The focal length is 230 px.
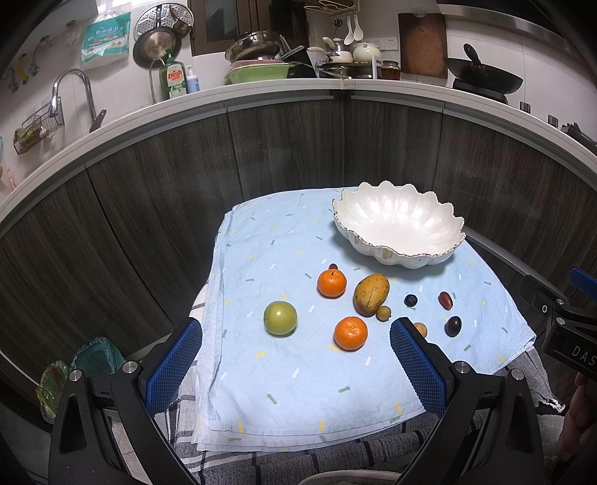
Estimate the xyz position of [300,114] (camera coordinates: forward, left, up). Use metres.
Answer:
(0.636, -0.016, 0.443)

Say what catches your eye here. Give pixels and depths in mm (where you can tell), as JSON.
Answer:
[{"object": "pale blue cloth", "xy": [261, 261], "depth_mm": 433}, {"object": "small dark red fruit", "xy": [333, 266]}, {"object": "dish soap bottle", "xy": [172, 79], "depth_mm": 635}]

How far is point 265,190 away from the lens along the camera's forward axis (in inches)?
27.96

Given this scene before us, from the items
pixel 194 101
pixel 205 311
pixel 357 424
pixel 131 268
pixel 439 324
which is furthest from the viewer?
pixel 131 268

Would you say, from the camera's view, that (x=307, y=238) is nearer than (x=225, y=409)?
No

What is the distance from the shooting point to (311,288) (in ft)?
1.240

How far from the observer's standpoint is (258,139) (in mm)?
603

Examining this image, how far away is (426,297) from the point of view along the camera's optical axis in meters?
0.334

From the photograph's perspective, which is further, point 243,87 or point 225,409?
point 243,87

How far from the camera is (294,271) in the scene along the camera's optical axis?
1.350 ft

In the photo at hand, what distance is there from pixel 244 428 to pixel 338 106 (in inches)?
35.95

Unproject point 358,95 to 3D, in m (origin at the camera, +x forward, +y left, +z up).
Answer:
(0.631, -0.214, 0.544)

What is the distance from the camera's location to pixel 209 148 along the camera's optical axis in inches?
20.90

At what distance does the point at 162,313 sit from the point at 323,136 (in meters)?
0.838

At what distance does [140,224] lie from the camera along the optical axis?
508 mm

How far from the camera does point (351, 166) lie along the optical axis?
32.80 inches

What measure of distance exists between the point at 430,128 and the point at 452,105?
10.6cm

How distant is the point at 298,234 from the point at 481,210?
0.524 meters
